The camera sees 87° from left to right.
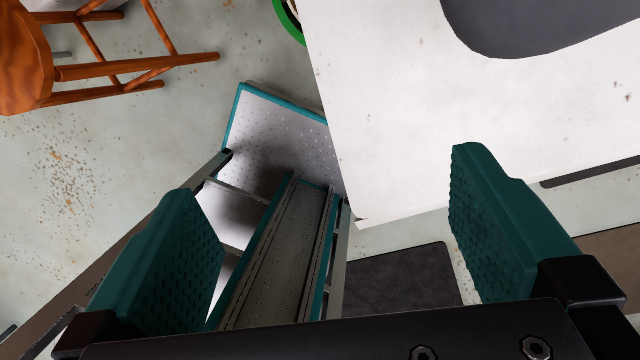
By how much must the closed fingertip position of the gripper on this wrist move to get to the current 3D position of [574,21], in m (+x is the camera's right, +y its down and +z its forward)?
(0.188, -0.128, 0.119)

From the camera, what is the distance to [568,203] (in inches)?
52.63

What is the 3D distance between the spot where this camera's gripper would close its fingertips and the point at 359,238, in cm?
144.3

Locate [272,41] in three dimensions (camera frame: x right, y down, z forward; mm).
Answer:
(-173, -505, 1222)

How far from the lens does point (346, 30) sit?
1.514ft

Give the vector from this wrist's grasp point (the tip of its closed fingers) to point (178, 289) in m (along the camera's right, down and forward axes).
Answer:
(-0.047, 0.026, -0.022)

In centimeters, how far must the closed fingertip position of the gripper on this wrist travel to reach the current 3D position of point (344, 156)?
41.5

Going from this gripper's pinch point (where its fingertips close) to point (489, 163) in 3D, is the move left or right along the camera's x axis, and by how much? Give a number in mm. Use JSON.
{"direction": "right", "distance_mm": 49}

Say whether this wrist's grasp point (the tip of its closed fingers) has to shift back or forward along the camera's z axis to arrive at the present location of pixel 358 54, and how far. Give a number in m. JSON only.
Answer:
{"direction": "forward", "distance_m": 0.342}

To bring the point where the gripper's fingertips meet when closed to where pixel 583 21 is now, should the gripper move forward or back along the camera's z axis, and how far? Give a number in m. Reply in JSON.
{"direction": "forward", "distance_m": 0.118}

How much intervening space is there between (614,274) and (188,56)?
1900 millimetres

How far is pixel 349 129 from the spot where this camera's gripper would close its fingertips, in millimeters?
402

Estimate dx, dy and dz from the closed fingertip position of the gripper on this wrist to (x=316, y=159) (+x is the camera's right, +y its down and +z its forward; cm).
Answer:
(-1.5, -8.6, 111.5)

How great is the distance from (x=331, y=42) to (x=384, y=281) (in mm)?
1365

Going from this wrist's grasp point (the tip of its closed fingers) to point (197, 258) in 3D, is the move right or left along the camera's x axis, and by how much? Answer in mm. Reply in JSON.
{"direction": "left", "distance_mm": 47}

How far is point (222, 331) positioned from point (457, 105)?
1.610ft

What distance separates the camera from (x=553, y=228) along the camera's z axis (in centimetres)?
7.9

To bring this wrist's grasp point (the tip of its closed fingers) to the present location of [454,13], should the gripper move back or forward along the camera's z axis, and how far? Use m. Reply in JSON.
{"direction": "forward", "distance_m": 0.134}

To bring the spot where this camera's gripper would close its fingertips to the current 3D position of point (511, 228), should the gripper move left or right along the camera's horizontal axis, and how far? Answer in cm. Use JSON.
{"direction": "right", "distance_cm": 4.5}

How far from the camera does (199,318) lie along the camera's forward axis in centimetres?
11.8
